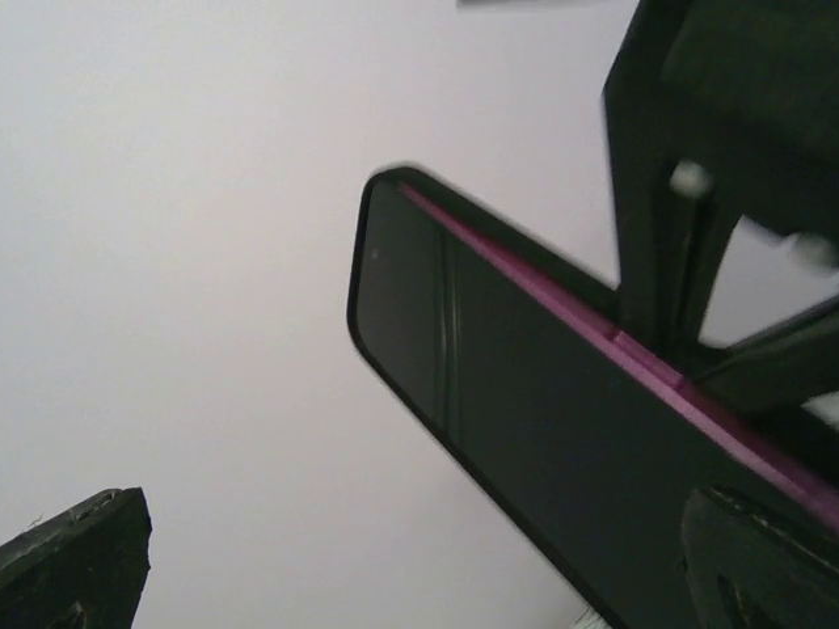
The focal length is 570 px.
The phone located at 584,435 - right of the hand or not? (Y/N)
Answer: Y
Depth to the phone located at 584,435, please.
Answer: 0.134 m
